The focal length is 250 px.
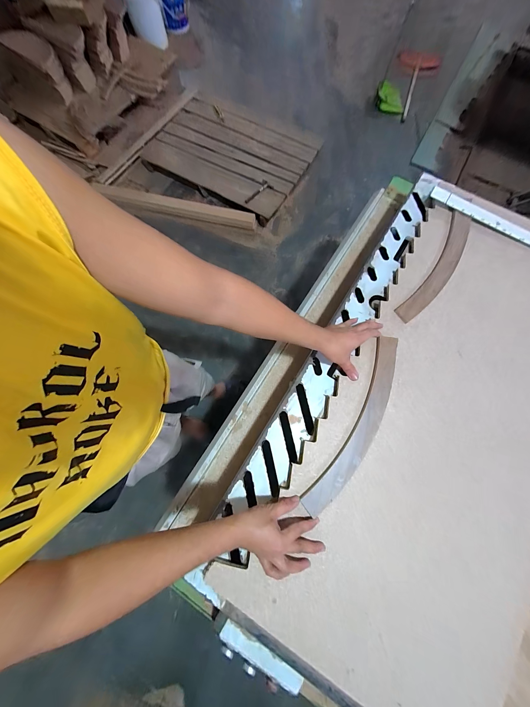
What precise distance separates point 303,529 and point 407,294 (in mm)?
612

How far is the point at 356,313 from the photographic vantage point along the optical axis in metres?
0.665

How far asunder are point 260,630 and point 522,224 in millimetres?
1201

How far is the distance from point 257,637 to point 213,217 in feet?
6.349

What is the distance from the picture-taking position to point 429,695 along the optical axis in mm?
450

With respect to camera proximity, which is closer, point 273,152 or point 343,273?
point 343,273

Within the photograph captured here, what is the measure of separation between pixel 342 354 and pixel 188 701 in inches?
67.62

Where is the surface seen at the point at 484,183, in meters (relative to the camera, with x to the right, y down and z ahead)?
(1.697, -1.311, 1.893)

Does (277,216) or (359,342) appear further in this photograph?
(277,216)

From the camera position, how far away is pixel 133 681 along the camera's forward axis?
1.137 metres

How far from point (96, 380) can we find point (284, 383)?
1.755ft

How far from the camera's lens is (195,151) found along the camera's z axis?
1804 mm

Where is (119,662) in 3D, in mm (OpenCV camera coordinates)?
(-731, 1552, 1231)

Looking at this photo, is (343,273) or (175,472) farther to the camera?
(175,472)

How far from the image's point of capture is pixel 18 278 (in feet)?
0.595

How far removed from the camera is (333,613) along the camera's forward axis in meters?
0.480

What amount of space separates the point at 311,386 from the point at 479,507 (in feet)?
1.403

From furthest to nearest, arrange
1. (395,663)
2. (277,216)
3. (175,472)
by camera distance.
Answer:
(277,216), (175,472), (395,663)

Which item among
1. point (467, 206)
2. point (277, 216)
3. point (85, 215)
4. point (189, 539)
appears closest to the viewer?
point (85, 215)

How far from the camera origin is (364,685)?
45.1cm

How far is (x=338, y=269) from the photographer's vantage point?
868 mm

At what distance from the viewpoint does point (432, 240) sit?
0.694 meters

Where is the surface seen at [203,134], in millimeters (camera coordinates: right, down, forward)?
(-463, -1649, 1848)
